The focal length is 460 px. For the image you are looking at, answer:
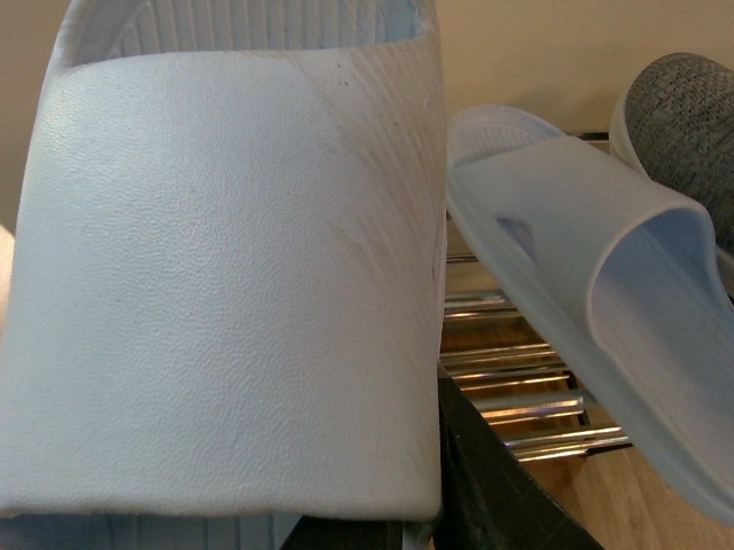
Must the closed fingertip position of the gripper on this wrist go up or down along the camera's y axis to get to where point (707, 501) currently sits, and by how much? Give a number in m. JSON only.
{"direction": "down", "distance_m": 0.067}

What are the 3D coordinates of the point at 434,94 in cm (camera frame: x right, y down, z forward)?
(1.3, -3.5, 8.5)

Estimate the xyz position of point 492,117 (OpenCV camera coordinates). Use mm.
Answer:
(72, -93, 260)

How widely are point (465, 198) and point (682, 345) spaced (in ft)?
0.420

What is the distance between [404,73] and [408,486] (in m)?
0.066

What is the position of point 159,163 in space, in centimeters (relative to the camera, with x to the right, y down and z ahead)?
(-3.0, -1.7, 6.6)

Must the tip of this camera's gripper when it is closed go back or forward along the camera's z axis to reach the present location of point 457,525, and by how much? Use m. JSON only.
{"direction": "back", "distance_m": 0.038}

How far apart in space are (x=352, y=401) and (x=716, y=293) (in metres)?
0.244

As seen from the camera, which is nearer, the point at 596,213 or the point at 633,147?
the point at 596,213

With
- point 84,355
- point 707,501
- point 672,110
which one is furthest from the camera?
point 672,110

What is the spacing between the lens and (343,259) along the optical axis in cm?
6.6

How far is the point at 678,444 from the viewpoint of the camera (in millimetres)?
188

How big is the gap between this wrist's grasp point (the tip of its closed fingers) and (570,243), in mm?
129

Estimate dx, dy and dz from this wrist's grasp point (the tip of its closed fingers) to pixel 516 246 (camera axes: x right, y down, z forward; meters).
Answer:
(0.064, -0.038, 0.121)

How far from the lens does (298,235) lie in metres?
0.065

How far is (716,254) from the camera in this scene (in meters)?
0.234

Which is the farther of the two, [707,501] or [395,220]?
[707,501]

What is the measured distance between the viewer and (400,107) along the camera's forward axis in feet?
0.253

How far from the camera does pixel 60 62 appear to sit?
0.080 meters

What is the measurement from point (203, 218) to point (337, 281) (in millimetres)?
21

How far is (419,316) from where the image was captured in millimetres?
74

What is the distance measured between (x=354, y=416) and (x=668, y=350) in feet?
0.695

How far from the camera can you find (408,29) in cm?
8.8

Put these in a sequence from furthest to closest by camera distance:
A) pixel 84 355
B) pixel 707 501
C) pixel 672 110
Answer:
pixel 672 110, pixel 707 501, pixel 84 355

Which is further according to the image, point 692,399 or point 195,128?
point 692,399

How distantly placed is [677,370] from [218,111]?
0.228m

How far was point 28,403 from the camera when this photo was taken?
6.1 cm
